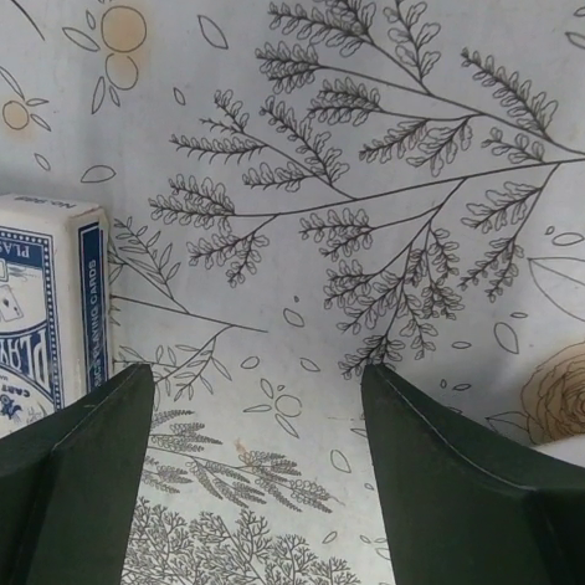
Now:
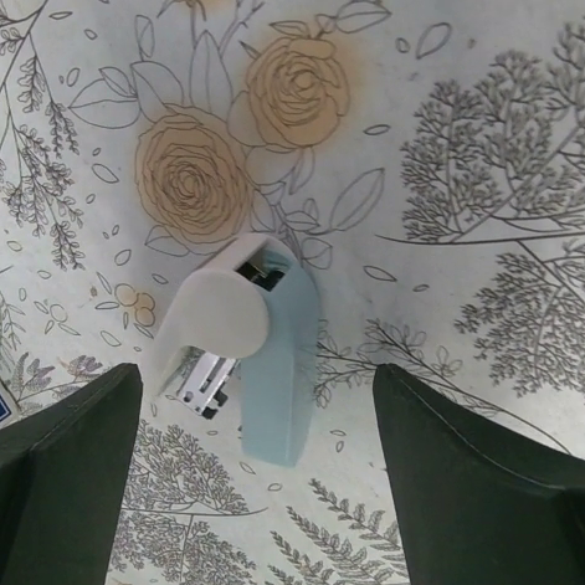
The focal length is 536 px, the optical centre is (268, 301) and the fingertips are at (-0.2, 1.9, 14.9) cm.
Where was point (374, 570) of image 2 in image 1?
out of view
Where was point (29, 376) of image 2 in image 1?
[168, 431]
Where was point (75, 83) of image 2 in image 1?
[562, 246]
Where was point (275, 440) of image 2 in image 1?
out of view
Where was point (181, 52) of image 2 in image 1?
out of view
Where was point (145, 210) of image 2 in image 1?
[522, 394]
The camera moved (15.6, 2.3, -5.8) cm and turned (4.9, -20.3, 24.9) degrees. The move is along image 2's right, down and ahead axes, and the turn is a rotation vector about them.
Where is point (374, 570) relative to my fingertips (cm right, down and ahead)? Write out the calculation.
Match in image 1: out of view, so can't triangulate
Depth by eye ≈ 19.5 cm
Right of the camera = (x − centre x) × depth ÷ focal length = (374 − 268) × 19.5 ÷ 536 = 3.9 cm
Down from the camera = (y − centre y) × depth ÷ focal length = (570 − 301) × 19.5 ÷ 536 = 9.8 cm
From the fingertips = (right, down, depth) − fingertips = (3.9, 9.8, 19.5) − (-0.2, 1.9, 14.9) = (4.1, 7.9, 4.6) cm
Between the fingers? no
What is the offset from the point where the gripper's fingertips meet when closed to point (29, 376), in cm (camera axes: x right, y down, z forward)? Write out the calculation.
Match in image 1: (168, 431)
Lens distortion: small
Corrected for the turn = (168, 431) rotated by (-4.9, 20.3, -24.9) degrees = (432, 472)
Parallax in x = 432 − 29 = 403 px
Pixels from centre = 432 − 268 = 164 px
Depth = (focal length × move right − pixels from centre × move ahead) ÷ parallax = (536 × 15.6 − 164 × (-5.8)) ÷ 403 = (8361.6 − (-951.2)) ÷ 403 = 9312.8 ÷ 403 = 23.1 cm
Right of the camera = (x − centre x) × depth ÷ focal length = (29 − 268) × 23.1 ÷ 536 = -10.3 cm
Down from the camera = (y − centre y) × depth ÷ focal length = (376 − 301) × 23.1 ÷ 536 = 3.2 cm
From the fingertips = (right, down, depth) − fingertips = (-10.3, 3.2, 23.1) − (-0.2, 1.9, 14.9) = (-10.1, 1.3, 8.2) cm
Between the fingers? no
